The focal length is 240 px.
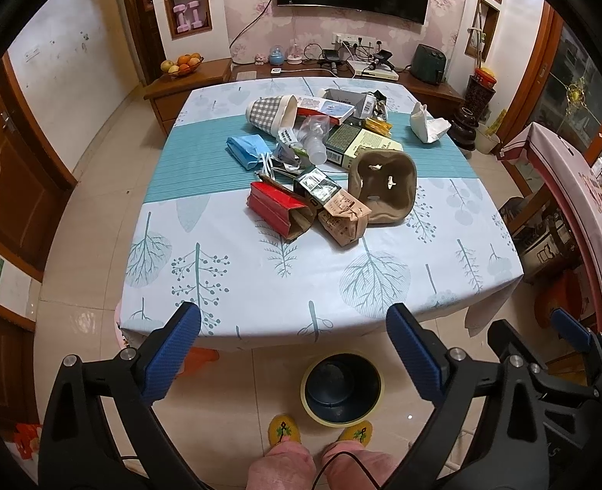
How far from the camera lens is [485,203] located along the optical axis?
0.332 meters

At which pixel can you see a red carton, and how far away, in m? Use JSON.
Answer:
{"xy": [276, 210], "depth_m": 0.290}

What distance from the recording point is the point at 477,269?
26.9 cm

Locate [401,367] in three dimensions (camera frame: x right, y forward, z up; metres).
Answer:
(0.390, 0.782, -0.480)

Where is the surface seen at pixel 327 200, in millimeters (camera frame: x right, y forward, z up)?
(32, 288, 55)

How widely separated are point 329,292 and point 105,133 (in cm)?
299.5

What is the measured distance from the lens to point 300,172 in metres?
0.333

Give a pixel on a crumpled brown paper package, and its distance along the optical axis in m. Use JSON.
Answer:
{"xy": [343, 218], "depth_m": 0.277}

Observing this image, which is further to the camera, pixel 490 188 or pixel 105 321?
pixel 490 188

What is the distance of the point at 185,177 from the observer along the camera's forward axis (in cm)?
36.5

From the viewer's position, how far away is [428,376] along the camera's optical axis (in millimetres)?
71

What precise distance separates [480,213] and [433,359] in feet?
1.217

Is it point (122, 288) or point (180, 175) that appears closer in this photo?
point (180, 175)

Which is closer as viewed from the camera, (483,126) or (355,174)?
(355,174)

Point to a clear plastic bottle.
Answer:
(314,140)

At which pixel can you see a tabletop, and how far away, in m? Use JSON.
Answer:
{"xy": [231, 270], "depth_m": 0.278}

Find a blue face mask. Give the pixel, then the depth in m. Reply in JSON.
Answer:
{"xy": [247, 146], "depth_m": 0.373}

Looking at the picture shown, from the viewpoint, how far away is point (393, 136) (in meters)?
0.420

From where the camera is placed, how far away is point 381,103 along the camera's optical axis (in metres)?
0.430

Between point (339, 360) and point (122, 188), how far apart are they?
1715mm

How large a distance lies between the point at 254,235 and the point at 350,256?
12.3cm

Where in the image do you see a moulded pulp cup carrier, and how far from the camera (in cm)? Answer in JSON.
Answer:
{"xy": [384, 189], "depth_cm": 31.9}

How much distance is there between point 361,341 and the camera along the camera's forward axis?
0.852 meters
